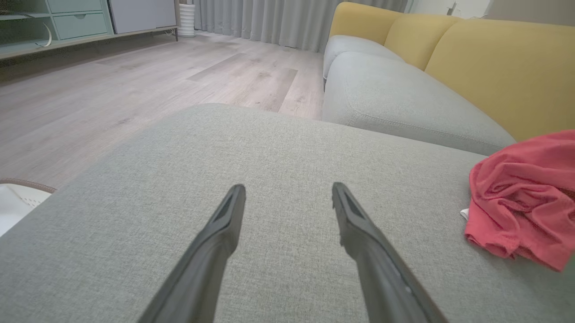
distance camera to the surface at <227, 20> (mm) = 3321
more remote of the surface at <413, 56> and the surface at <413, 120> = surface at <413, 56>
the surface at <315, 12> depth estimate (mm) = 3135
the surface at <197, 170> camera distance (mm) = 264
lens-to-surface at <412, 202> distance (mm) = 260
